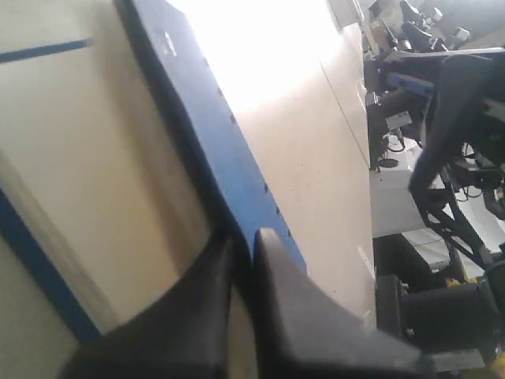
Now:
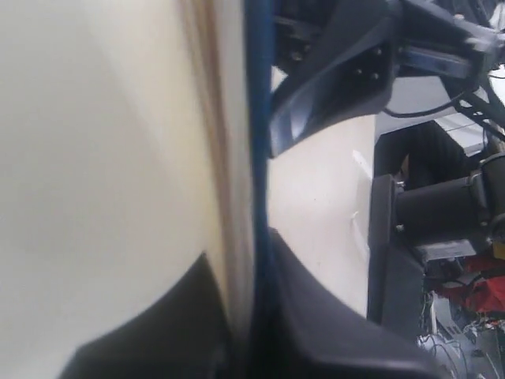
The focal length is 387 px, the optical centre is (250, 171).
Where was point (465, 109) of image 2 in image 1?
[434, 224]
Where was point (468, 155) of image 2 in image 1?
[433, 271]
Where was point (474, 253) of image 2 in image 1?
[483, 365]
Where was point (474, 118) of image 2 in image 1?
[442, 234]
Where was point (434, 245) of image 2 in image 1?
[440, 355]
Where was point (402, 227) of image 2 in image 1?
[412, 331]
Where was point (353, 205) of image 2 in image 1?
[363, 303]
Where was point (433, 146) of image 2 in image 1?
[401, 259]
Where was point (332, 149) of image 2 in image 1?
[343, 241]
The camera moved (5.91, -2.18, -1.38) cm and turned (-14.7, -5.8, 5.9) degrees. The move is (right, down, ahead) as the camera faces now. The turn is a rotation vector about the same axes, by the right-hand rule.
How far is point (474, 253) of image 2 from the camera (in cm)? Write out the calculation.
In image 1: (483, 365)
Lens distortion: small
Corrected for the turn = (483, 365) rotated by (14.7, 5.8, -5.9) degrees = (531, 236)
Disparity in x = 531 - 474 = 57 px
Pixels from centre = 531 - 250 = 281 px
Depth = (focal length * move right - pixels from centre * move ahead) / disparity = (387 * 5.91 - 281 * (-1.38)) / 57 = (2287.17 - (-387.78)) / 57 = 2674.95 / 57 = 46.9 cm
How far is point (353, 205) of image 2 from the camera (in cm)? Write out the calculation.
In image 1: (363, 303)
Lens distortion: small
Corrected for the turn = (363, 303) rotated by (14.7, 5.8, -5.9) degrees = (408, 188)
Disparity in x = 408 - 353 = 55 px
Pixels from centre = 408 - 250 = 158 px
Depth = (focal length * move right - pixels from centre * move ahead) / disparity = (387 * 5.91 - 158 * (-1.38)) / 55 = (2287.17 - (-218.04)) / 55 = 2505.21 / 55 = 45.5 cm
